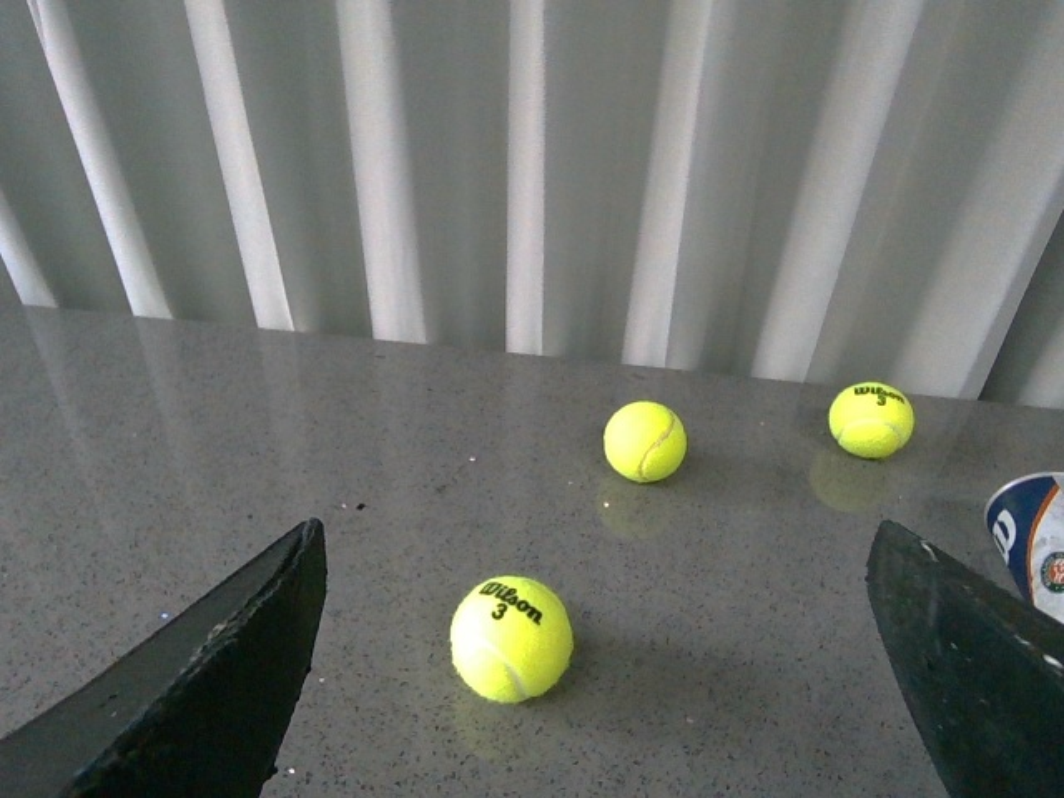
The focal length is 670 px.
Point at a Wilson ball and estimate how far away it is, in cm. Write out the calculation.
Pixel: (511, 635)
Endpoints: (512, 576), (512, 704)
Span in pixels = 704 - 576 = 128 px
Physical span: about 6.6 cm
Distance from the camera = focal length * physical span / span in pixels = 670 * 6.6 / 128 = 34.5 cm
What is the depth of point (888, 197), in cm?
61.0
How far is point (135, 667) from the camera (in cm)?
6.8
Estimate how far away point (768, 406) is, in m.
0.680
